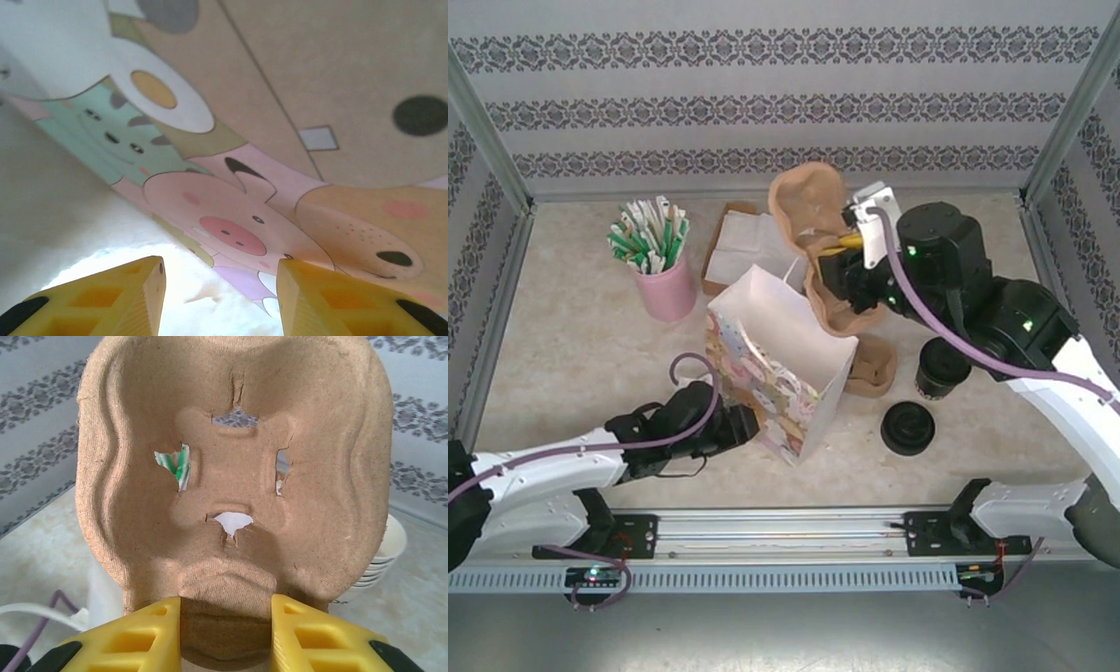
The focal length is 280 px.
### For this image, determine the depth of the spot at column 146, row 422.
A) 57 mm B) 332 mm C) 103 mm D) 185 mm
C

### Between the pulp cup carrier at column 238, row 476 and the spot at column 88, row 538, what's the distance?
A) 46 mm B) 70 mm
B

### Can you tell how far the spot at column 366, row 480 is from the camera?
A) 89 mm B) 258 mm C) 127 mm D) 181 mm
A

